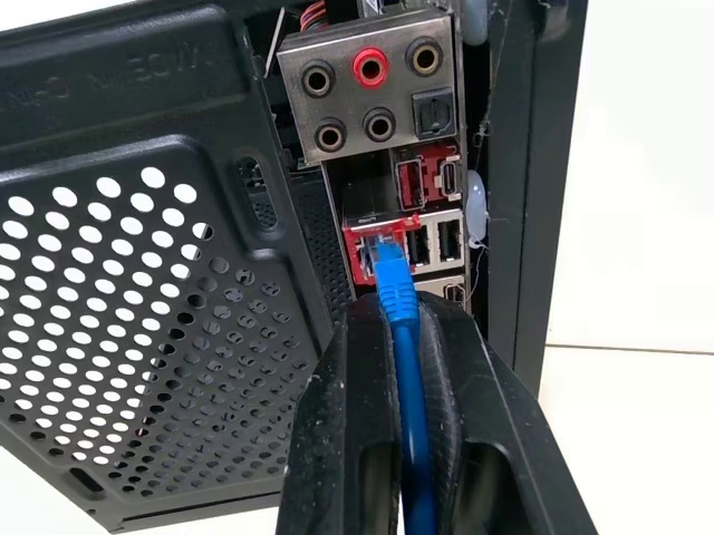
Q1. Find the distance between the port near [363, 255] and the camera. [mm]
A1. roughly 126 millimetres

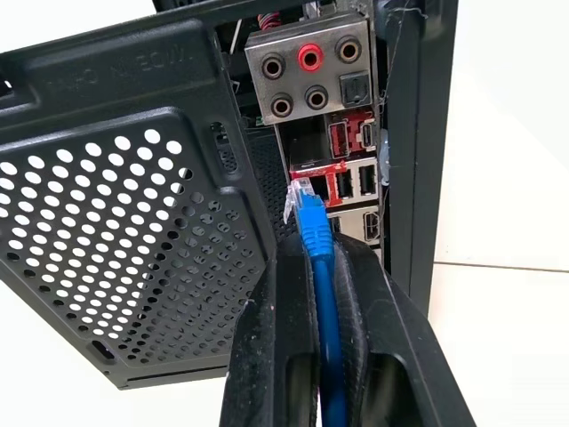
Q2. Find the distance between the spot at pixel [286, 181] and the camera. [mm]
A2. roughly 132 millimetres

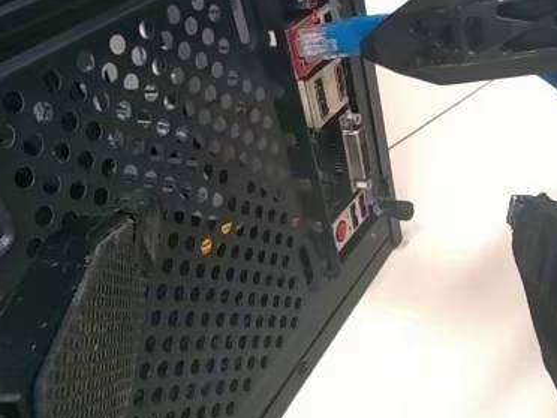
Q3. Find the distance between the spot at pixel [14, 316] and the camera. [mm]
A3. roughly 67 millimetres

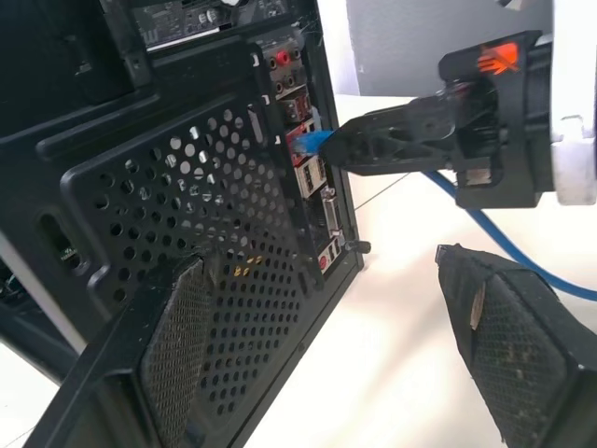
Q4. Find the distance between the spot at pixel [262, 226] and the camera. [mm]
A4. roughly 192 millimetres

